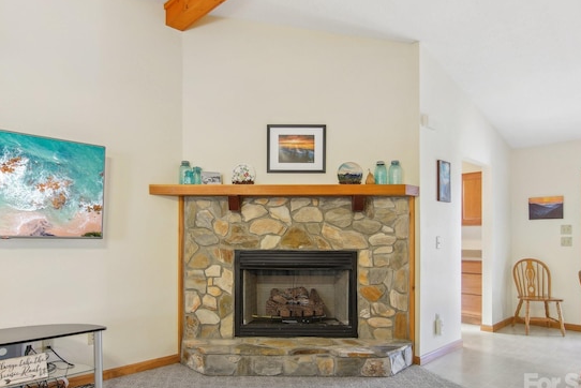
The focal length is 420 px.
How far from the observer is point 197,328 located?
3.46 metres

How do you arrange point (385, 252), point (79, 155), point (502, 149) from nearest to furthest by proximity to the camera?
point (79, 155), point (385, 252), point (502, 149)

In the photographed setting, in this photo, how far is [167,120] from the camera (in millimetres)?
3544

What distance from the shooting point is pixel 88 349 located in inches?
118

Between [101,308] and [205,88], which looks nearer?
[101,308]

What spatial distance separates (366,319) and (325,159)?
54.7 inches

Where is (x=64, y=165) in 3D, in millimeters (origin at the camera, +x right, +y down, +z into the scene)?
(-1537, -192, 2879)

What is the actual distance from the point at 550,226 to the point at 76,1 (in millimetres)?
5448

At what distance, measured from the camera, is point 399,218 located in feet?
11.5

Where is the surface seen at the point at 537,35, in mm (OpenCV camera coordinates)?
(1852, -1183, 3191)

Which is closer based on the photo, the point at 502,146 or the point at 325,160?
the point at 325,160

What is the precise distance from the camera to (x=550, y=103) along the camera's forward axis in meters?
4.26

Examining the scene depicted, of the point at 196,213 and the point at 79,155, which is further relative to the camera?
the point at 196,213

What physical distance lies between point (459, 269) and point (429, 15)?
2.37 metres

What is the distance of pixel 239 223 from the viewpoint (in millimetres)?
3524

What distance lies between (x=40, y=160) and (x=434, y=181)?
122 inches

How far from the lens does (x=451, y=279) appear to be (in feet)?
13.1

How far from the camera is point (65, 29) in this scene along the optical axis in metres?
3.02

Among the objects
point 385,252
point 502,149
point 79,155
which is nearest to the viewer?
point 79,155

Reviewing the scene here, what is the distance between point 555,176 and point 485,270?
4.97 feet

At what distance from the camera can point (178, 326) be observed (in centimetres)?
353

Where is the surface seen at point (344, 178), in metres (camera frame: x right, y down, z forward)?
(0.44, -0.13, 3.46)

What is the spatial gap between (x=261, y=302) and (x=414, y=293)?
1.33m
